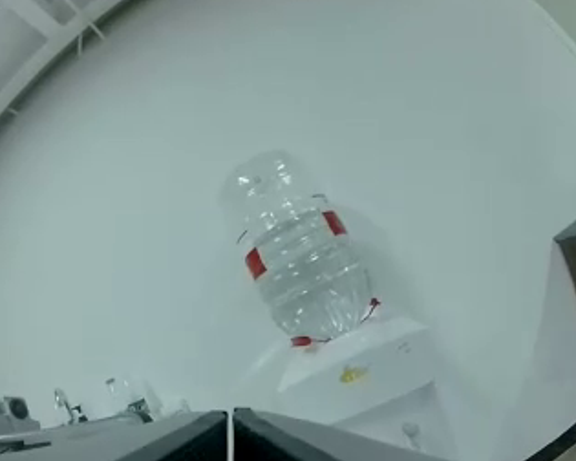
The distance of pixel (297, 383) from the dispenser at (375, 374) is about 14.4 cm.
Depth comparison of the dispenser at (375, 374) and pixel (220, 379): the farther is pixel (220, 379).
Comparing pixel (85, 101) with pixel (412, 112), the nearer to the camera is pixel (412, 112).
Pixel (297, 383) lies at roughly 46.8 cm from the camera.
